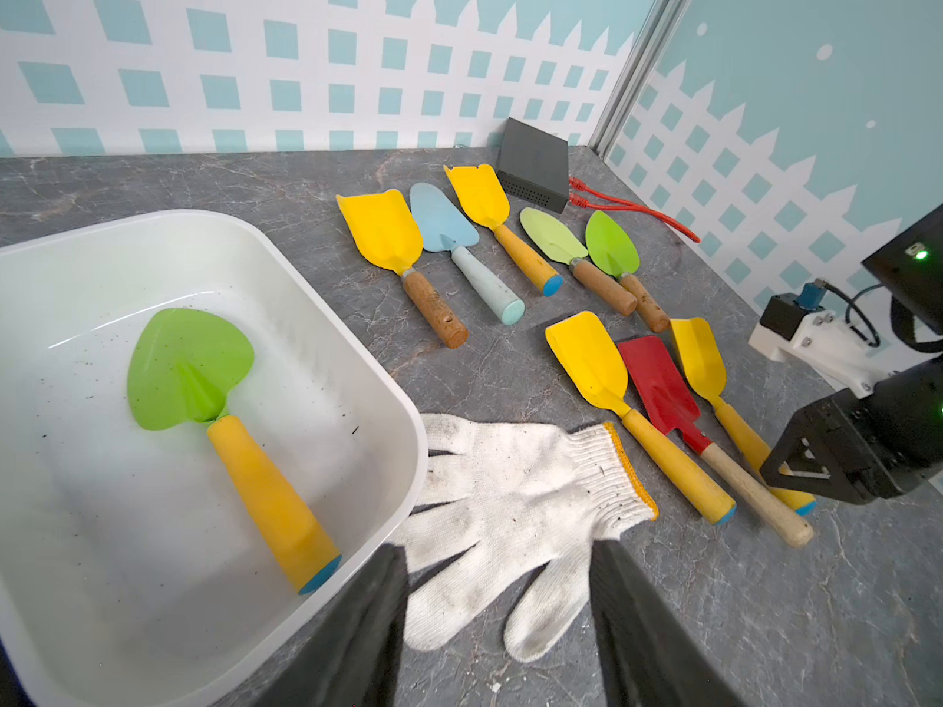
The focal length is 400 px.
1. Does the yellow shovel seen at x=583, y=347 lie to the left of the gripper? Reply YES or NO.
NO
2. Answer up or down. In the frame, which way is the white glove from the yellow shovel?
down
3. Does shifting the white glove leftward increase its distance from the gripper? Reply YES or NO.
NO
